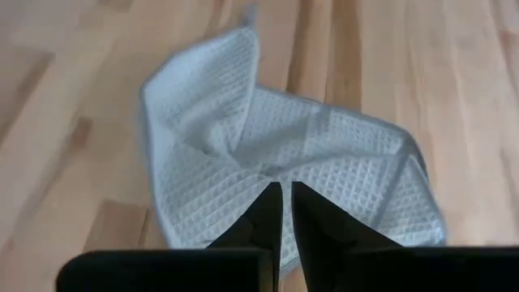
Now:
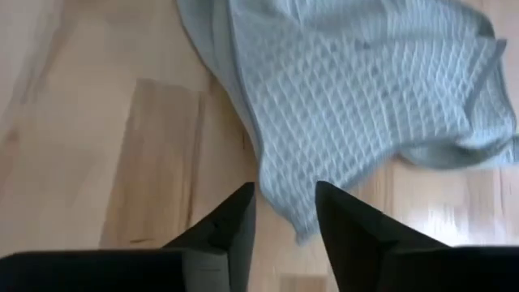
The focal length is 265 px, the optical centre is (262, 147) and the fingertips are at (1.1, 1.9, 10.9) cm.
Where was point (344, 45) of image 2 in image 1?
[248, 176]
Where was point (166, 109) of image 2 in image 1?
[120, 221]
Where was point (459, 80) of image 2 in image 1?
[367, 192]
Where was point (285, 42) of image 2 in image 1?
[203, 175]
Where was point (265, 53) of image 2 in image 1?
[190, 181]
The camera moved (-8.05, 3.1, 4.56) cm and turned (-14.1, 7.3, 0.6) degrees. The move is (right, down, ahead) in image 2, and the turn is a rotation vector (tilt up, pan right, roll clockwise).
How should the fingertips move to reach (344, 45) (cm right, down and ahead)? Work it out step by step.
Match in image 1: (248, 176)
Lens distortion: small
Corrected for the turn = (248, 176) rotated by (14.1, -7.3, -0.6) degrees = (213, 111)
Parallax in x = 213 - 344 = -131 px
Pixels from centre = 213 - 262 = -49 px
Depth = (focal length * move right - pixels from centre * move ahead) / parallax = (265 * (-8.05) - (-49) * 4.56) / (-131) = (-2133.25 - (-223.44)) / (-131) = -1909.81 / (-131) = 14.6 cm
Right of the camera = (x - centre x) * depth / focal length = (344 - 262) * 14.6 / 265 = 4.5 cm
Down from the camera = (y - centre y) * depth / focal length = (45 - 147) * 14.6 / 265 = -5.6 cm
From the fingertips = (right, down, depth) - fingertips = (4.5, -5.6, 14.6) - (1.1, 1.9, 10.9) = (3.4, -7.5, 3.7) cm
Would closing now pinch that exact spot? no
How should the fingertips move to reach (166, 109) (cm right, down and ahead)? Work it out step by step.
Match in image 1: (120, 221)
Lens distortion: small
Corrected for the turn = (120, 221) rotated by (14.1, -7.3, -0.6) degrees = (80, 159)
Parallax in x = 80 - 166 = -86 px
Pixels from centre = 80 - 262 = -182 px
Depth = (focal length * move right - pixels from centre * move ahead) / parallax = (265 * (-8.05) - (-182) * 4.56) / (-86) = (-2133.25 - (-829.92)) / (-86) = -1303.33 / (-86) = 15.2 cm
Right of the camera = (x - centre x) * depth / focal length = (166 - 262) * 15.2 / 265 = -5.5 cm
Down from the camera = (y - centre y) * depth / focal length = (109 - 147) * 15.2 / 265 = -2.2 cm
From the fingertips = (right, down, depth) - fingertips = (-5.5, -2.2, 15.2) - (1.1, 1.9, 10.9) = (-6.6, -4.1, 4.3) cm
Would closing now pinch that exact spot? no
